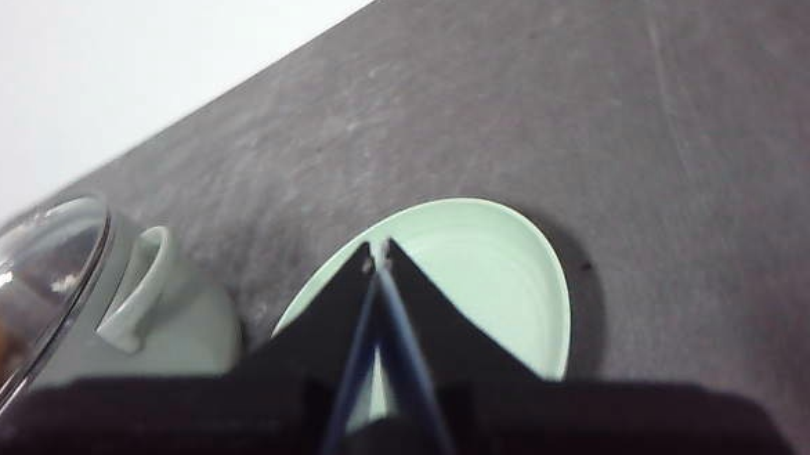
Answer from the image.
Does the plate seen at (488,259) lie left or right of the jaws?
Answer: Right!
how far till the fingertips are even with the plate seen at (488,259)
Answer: The plate seen at (488,259) is 193 mm ahead.
